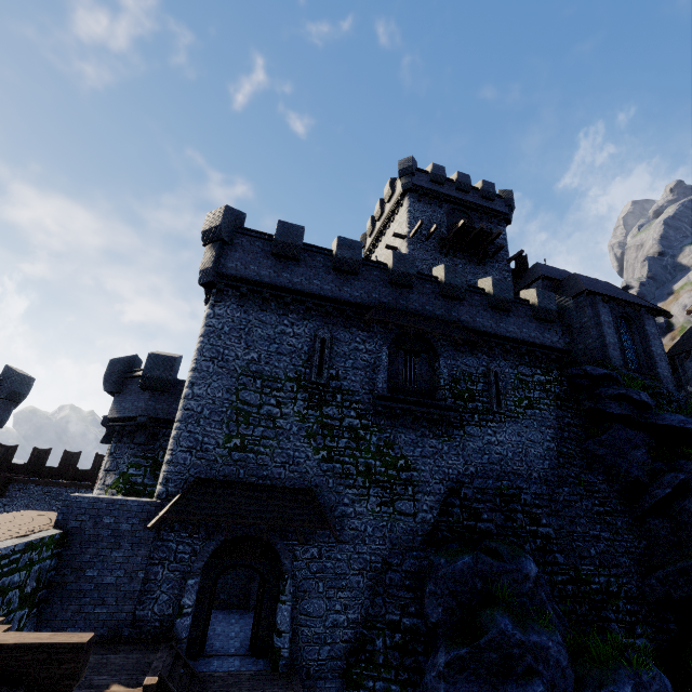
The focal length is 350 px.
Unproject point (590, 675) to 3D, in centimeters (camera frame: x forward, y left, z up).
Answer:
(1077, -763, -1025)

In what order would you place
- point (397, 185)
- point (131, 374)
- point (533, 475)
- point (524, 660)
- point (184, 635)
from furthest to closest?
point (397, 185), point (131, 374), point (533, 475), point (184, 635), point (524, 660)

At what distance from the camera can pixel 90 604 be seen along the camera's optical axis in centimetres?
1061

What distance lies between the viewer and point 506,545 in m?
13.1

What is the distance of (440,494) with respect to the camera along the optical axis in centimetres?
1509

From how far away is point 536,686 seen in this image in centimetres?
959

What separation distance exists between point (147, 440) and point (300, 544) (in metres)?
9.64

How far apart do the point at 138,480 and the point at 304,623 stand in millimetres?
9881

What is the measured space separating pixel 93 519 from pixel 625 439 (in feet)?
77.4

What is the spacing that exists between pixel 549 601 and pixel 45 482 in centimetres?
2940

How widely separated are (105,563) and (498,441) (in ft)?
53.7

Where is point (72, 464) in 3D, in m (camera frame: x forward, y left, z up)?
(24.67, 19.47, -8.44)

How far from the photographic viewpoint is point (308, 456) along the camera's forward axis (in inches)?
555

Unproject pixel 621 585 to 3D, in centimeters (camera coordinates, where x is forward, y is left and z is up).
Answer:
(1493, -1187, -1033)

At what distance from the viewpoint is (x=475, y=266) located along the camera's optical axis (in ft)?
93.9

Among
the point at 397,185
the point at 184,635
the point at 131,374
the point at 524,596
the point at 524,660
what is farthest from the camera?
the point at 397,185

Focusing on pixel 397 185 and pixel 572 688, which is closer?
pixel 572 688

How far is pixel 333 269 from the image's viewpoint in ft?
56.2

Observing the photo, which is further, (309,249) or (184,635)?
(309,249)

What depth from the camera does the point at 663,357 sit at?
22.1 metres

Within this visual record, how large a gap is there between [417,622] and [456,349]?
1160 cm

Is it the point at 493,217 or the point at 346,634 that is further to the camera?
the point at 493,217

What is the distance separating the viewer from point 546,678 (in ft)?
32.6
